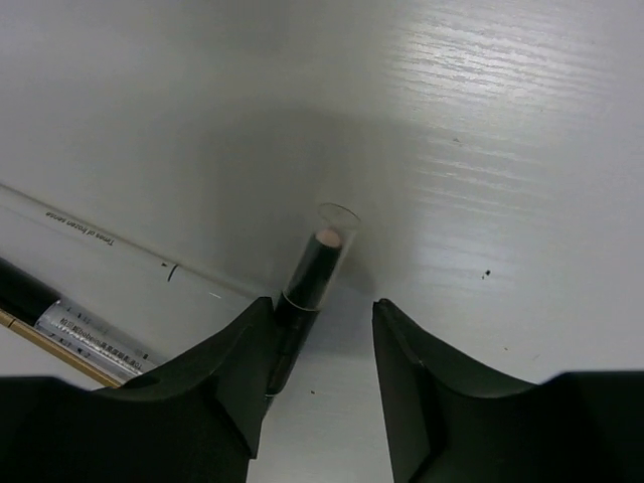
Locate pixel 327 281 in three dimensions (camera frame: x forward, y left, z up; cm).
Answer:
(15.3, 0.1, -1.3)

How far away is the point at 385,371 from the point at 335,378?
0.072m

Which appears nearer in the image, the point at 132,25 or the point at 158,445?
the point at 158,445

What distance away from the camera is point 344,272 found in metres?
0.154

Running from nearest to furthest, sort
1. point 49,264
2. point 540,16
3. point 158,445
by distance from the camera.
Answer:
point 158,445
point 540,16
point 49,264

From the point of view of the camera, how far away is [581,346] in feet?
0.540

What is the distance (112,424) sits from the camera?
43mm

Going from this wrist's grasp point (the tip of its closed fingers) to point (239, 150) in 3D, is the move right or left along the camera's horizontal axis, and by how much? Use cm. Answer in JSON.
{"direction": "left", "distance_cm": 2.8}

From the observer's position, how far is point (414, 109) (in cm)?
12.5

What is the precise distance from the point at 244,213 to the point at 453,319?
0.307 ft

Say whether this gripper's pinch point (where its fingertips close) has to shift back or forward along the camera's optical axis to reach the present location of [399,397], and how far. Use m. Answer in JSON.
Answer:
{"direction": "back", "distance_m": 0.056}

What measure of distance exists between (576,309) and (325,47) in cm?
13.6

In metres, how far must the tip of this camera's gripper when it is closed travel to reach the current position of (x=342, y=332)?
0.026

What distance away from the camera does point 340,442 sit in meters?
0.201

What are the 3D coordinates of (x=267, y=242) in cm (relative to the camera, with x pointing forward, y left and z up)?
(15.0, 2.3, 0.2)

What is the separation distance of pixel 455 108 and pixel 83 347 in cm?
18.1

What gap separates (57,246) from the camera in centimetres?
15.5

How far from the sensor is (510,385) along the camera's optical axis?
68 mm

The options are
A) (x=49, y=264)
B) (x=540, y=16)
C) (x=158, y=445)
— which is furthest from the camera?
(x=49, y=264)

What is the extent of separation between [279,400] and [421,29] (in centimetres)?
16.5

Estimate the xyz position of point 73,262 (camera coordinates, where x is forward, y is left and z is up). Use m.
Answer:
(0.159, 0.103, -0.006)

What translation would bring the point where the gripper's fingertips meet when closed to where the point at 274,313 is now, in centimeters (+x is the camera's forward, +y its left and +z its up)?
(0.9, 1.9, -0.5)

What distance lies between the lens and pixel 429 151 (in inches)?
5.15

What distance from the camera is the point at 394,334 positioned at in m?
0.102

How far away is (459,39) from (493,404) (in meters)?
0.108

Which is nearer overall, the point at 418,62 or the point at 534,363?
the point at 418,62

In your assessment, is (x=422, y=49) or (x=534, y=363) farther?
(x=534, y=363)
